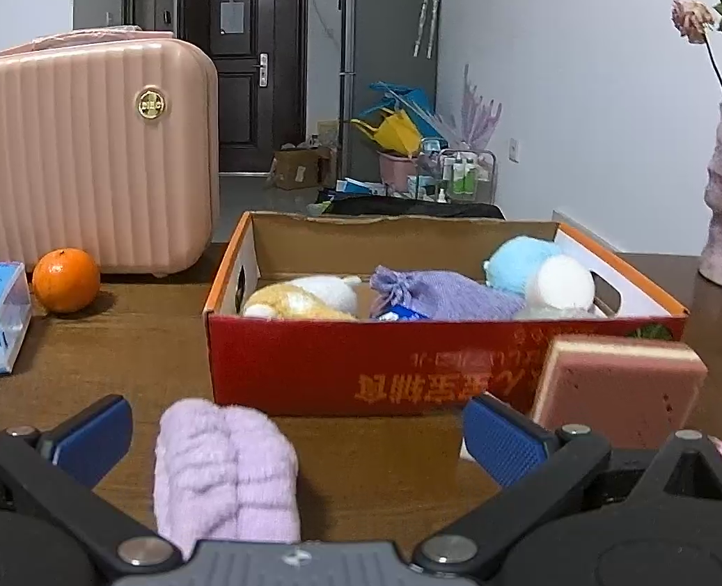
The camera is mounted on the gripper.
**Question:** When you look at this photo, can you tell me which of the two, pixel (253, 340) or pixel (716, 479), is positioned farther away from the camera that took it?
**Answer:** Pixel (253, 340)

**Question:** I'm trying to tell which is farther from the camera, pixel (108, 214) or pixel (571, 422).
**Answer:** Pixel (108, 214)

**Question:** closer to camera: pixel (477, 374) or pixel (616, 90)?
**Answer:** Pixel (477, 374)

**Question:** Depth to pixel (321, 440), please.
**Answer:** Roughly 299 mm

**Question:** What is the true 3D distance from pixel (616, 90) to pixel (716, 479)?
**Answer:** Roughly 1373 mm

